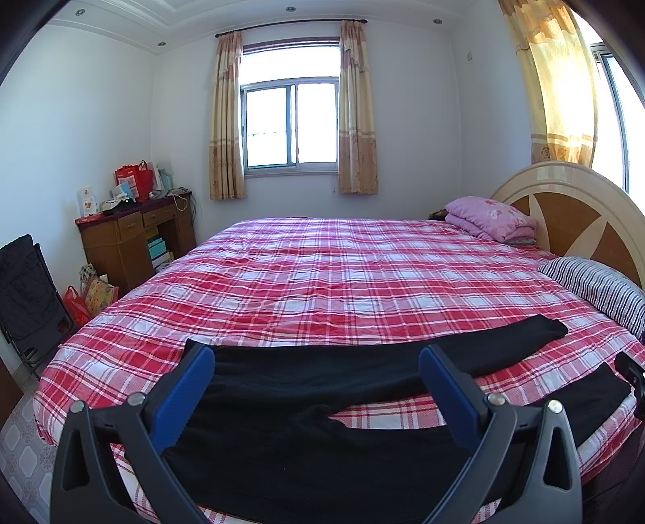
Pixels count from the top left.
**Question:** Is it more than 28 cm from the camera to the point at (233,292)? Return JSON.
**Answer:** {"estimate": true}

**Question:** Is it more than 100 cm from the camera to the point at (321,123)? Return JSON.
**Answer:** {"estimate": true}

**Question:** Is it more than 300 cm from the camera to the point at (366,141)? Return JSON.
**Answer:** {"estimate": false}

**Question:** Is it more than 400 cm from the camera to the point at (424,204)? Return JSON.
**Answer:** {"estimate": false}

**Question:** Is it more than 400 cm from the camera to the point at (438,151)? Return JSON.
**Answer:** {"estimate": false}

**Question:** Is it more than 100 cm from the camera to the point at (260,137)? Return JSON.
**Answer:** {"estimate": true}

